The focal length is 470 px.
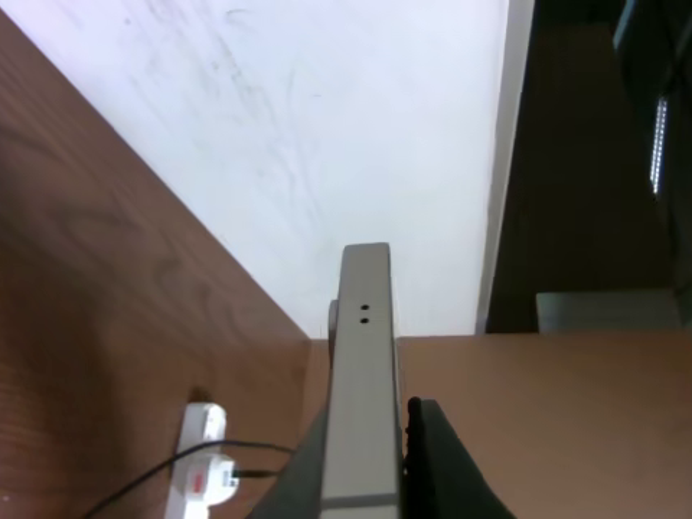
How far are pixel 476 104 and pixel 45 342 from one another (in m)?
0.40

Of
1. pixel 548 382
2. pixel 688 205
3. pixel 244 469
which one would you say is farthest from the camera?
pixel 688 205

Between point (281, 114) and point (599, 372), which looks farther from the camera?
point (599, 372)

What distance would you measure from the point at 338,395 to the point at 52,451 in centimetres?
40.5

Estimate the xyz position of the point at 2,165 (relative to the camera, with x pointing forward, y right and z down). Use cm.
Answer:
(35.5, -24.1, -6.7)

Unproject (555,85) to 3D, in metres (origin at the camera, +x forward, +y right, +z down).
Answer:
(1.185, 0.555, -0.460)

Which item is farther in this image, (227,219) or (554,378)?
(554,378)

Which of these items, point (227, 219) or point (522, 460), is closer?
point (227, 219)

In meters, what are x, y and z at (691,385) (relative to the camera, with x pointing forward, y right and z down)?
(0.787, 0.628, 0.231)

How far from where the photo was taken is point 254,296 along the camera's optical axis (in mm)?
777

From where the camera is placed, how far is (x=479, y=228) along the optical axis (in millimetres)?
589

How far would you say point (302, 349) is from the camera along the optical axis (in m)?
1.00

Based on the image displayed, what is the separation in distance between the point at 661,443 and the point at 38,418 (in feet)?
2.94

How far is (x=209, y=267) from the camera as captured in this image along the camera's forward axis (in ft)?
2.09

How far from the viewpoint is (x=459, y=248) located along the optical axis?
2.102 ft

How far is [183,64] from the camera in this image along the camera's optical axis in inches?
15.27

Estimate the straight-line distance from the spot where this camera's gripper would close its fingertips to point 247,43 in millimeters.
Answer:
345

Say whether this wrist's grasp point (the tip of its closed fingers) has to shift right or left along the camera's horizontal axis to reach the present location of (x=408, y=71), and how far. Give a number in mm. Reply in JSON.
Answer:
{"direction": "right", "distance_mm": 42}

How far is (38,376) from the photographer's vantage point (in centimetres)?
37.8

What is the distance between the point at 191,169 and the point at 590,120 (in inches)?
38.62

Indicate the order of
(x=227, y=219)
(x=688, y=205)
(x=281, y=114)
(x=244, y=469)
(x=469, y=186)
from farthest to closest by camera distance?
(x=688, y=205) > (x=244, y=469) > (x=227, y=219) > (x=469, y=186) > (x=281, y=114)

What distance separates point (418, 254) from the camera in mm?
661

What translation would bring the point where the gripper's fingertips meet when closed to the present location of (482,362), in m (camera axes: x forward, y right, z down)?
(0.829, 0.267, 0.175)

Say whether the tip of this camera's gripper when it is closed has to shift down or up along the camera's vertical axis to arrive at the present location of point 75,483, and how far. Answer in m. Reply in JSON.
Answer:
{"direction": "down", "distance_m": 0.153}

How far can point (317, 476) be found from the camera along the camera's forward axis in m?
0.07

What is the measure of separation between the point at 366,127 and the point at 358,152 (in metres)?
0.04

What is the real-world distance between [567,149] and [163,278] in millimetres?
942
